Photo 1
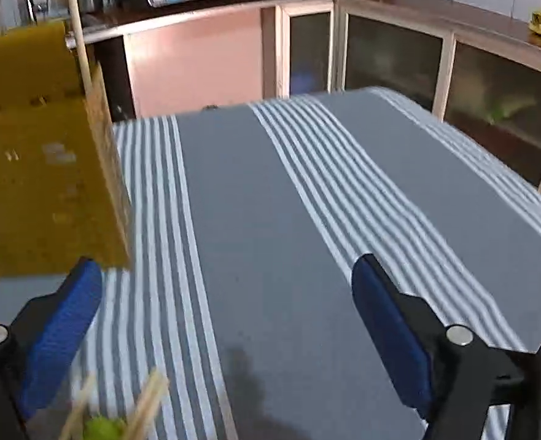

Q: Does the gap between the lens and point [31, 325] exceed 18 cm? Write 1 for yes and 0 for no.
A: 0
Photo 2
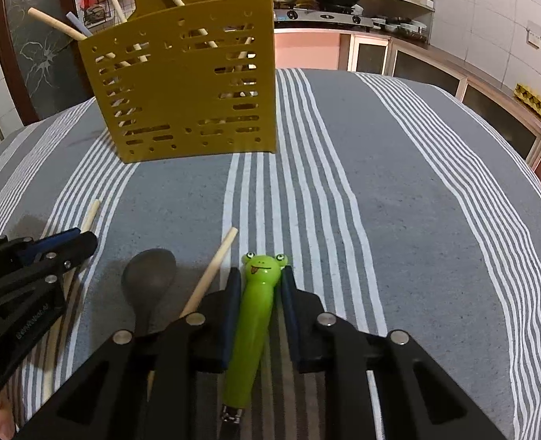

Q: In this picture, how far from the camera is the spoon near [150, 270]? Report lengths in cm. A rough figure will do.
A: 13 cm
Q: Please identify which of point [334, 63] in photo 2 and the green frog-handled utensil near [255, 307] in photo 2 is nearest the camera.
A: the green frog-handled utensil near [255, 307] in photo 2
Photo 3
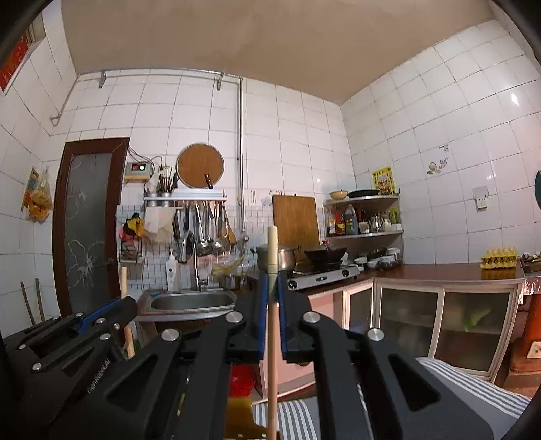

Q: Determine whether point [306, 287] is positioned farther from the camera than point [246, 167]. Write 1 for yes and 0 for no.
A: 0
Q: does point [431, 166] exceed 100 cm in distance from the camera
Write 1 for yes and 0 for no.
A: 1
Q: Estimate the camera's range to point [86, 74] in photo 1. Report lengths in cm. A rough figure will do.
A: 21 cm
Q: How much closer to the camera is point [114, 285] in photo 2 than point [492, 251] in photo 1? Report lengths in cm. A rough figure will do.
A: 13 cm
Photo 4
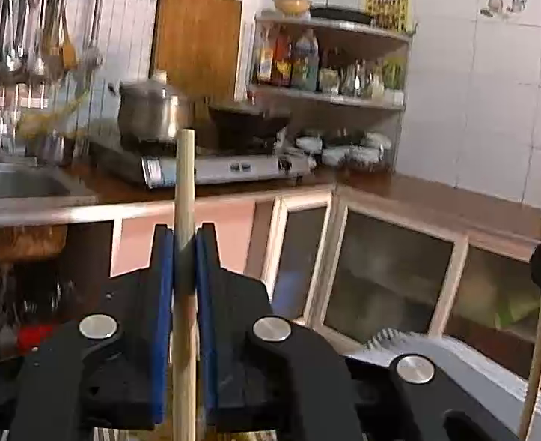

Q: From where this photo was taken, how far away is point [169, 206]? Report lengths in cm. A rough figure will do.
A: 118 cm
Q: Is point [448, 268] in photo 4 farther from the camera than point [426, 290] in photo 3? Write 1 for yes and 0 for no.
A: 1
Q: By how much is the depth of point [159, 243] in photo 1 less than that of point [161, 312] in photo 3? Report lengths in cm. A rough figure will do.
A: 53 cm
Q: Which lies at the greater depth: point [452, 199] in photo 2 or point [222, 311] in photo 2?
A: point [452, 199] in photo 2
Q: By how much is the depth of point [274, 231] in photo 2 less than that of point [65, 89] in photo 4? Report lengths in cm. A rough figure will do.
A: 125 cm
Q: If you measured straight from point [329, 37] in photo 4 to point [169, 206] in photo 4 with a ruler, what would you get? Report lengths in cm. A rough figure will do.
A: 127 cm
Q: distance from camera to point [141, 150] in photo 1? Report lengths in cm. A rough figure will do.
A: 37 cm
